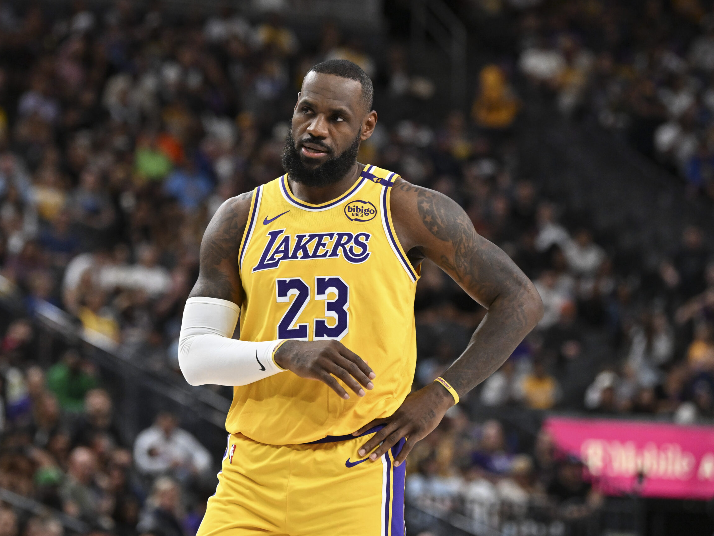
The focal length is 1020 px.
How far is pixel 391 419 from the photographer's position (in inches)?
149

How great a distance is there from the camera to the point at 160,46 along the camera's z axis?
1723 centimetres

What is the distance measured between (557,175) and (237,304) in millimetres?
15683

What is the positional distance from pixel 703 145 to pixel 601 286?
169 inches

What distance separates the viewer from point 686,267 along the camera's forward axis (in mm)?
16261

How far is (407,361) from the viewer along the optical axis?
3.89m

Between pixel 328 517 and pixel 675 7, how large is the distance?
20.5 meters

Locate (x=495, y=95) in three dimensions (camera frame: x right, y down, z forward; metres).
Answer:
(2.66, -3.29, 19.62)

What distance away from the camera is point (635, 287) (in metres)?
16.5

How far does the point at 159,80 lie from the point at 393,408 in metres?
13.8

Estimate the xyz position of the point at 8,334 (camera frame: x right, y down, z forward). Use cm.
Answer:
(-375, 72, 1102)

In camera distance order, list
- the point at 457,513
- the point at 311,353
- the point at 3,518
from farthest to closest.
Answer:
the point at 457,513, the point at 3,518, the point at 311,353

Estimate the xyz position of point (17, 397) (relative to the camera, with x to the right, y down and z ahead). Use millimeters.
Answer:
(-3474, 1321, 10469)

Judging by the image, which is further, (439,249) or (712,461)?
(712,461)

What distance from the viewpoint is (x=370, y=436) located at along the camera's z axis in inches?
149

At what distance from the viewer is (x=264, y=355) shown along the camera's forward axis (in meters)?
3.59

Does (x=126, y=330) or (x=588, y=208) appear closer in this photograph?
(x=126, y=330)

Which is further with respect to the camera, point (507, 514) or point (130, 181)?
point (130, 181)

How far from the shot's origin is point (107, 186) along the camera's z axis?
1441cm

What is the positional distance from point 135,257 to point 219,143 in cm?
301

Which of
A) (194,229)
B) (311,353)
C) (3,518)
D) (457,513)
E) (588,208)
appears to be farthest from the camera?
(588,208)

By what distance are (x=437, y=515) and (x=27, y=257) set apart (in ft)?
18.7

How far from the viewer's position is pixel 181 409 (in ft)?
37.3
